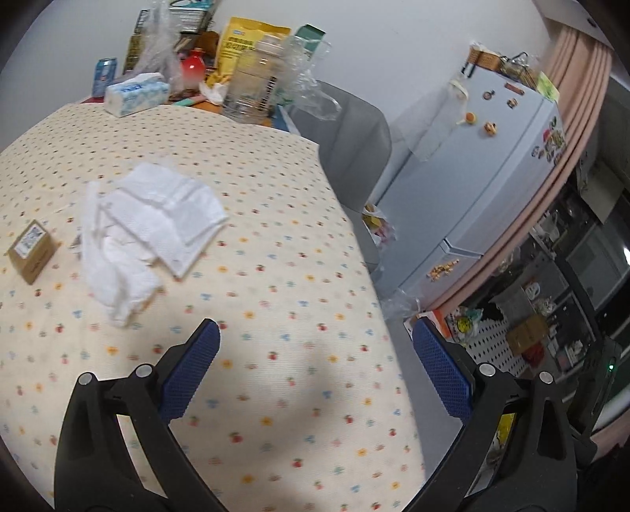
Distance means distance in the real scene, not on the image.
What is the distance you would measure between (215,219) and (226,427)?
18.0 centimetres

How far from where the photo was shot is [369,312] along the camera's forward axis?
25.7 centimetres

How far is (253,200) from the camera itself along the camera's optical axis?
304 mm

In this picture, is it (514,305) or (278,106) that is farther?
(514,305)

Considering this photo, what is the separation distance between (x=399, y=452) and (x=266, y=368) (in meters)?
0.142

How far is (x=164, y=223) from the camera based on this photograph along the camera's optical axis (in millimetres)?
165

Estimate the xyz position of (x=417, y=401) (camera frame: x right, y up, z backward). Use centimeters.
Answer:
(53.6, -77.3, -100.3)

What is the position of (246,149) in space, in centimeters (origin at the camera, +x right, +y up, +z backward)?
(-12.5, 19.0, -40.4)

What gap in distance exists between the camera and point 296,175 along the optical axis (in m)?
0.407

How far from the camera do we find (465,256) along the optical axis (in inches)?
42.12

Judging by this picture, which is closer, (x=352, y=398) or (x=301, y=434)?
(x=301, y=434)

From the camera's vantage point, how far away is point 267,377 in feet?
0.531

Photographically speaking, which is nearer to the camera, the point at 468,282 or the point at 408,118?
the point at 408,118

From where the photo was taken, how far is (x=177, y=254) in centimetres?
16.9

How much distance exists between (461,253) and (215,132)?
1.141 m

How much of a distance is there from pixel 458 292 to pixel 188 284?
5.085ft

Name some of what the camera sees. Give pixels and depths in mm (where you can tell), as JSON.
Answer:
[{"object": "small brown cardboard box", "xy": [32, 252]}, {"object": "table", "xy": [276, 244], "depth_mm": 266}]

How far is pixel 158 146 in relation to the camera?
298mm
